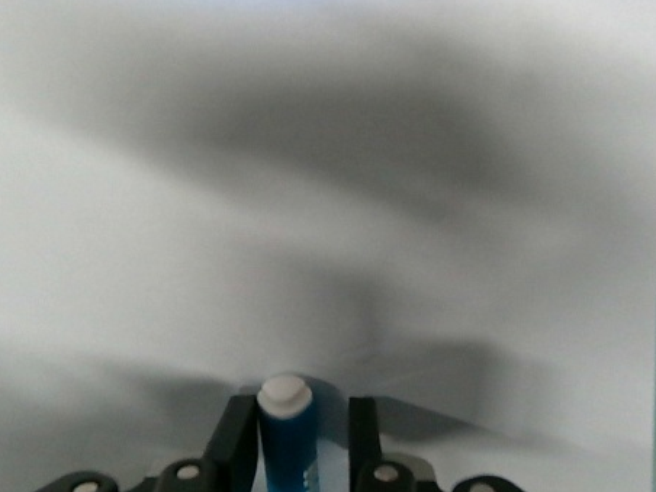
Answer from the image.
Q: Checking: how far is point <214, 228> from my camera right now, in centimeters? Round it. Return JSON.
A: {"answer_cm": 15}
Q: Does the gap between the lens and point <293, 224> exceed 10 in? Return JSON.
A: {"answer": false}
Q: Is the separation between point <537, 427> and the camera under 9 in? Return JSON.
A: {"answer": true}
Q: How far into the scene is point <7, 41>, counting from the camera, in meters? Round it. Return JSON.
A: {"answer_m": 0.14}
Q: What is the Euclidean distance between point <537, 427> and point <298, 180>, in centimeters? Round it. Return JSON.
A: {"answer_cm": 10}
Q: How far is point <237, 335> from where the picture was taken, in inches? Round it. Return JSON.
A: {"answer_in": 6}
